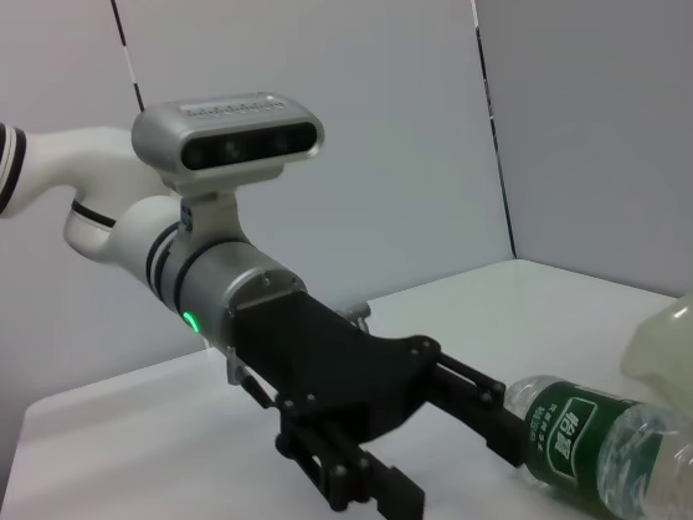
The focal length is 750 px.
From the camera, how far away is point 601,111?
732mm

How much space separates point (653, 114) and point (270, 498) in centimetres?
46.5

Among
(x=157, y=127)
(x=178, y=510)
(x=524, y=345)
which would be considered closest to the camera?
(x=157, y=127)

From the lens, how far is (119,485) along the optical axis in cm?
55.9

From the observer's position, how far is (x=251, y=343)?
0.37 meters

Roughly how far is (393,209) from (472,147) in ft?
0.42

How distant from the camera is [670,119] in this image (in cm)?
65.0

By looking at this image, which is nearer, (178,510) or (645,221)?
(178,510)

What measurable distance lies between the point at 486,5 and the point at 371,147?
21.0 centimetres

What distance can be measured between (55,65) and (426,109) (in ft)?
1.34

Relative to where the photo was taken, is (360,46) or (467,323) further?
(360,46)

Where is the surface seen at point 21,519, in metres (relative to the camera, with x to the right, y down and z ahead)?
(-0.226, 0.181, 0.539)

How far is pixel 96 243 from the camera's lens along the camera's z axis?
0.49 m

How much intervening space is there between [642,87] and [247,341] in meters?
0.47

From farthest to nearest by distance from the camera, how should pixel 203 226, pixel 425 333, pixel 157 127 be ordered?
pixel 425 333 > pixel 203 226 > pixel 157 127

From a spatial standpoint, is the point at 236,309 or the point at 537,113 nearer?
the point at 236,309

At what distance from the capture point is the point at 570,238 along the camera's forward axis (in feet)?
2.75

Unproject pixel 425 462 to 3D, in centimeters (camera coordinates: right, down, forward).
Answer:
(5.2, 13.3, 49.3)

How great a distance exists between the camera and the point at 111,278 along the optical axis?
0.82m

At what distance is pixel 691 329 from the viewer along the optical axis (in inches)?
19.64

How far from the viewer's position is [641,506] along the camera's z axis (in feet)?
1.20

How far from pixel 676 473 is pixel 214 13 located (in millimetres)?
656

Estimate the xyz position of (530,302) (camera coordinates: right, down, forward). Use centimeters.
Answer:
(19.2, 4.4, 77.5)
